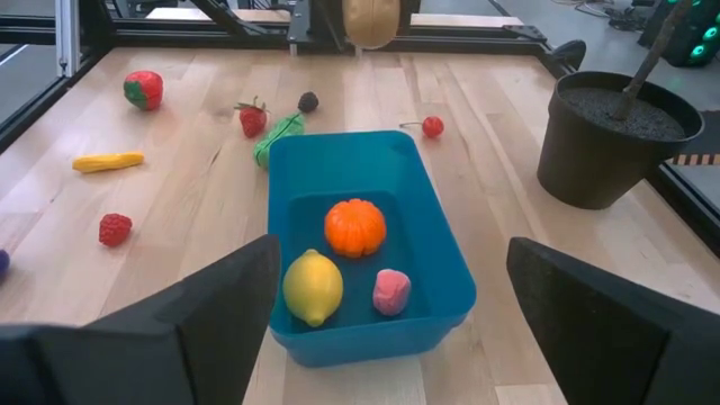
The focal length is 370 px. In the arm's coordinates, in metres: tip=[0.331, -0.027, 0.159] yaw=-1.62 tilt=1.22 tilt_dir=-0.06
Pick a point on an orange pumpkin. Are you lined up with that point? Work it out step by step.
Orange pumpkin: at (354, 226)
Spot straight below the gripper: below the picture
Error right in the picture ~ -0.009 m
Error up in the picture ~ 0.142 m
Picture right, in the arm's axes = (cos(yaw), sin(yaw)) = (cos(-1.62), sin(-1.62)) = (-0.049, -0.999)
Picture up, in the arm's axes = (-sin(yaw), cos(yaw)) = (0.999, -0.049)
Move = error right * picture right + error up * picture up = -0.009 * (-0.049, -0.999) + 0.142 * (0.999, -0.049) = (0.142, 0.002) m
New position = tip + move = (0.331, -0.027) + (0.142, 0.002) = (0.473, -0.025) m
Distance to move = sqrt(0.142**2 + 0.002**2) = 0.142 m
Lined up (within 0.02 m)? 0.142 >= 0.02, so no
